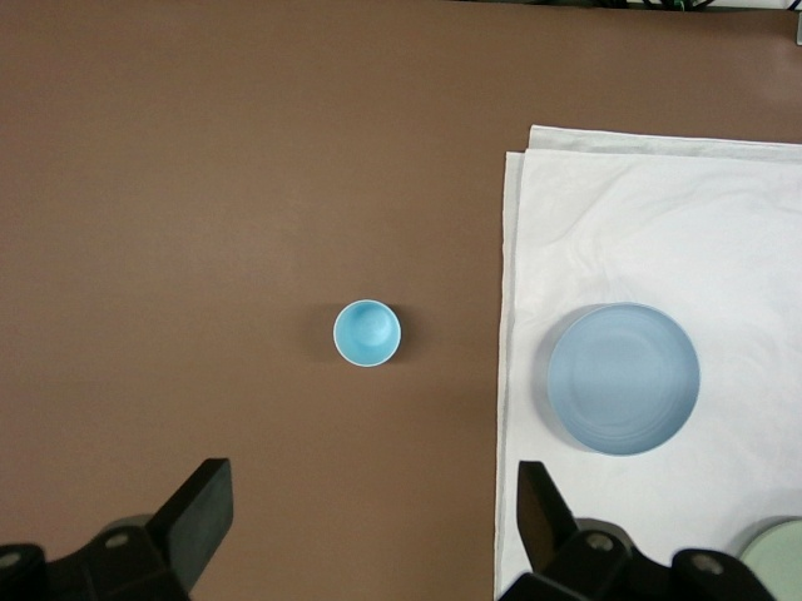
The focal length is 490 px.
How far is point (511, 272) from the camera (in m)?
0.63
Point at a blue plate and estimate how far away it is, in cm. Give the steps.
Location: (624, 363)
Edge pixels: (570, 432), (677, 325)
Apparent size = √((677 − 570)² + (432 − 325)²) = 151 px
Actual size ≈ 19.7 cm
Distance = focal length × actual size / apparent size = 490 × 19.7 / 151 = 63.9 cm
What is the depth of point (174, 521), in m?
0.12
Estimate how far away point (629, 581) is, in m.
0.10
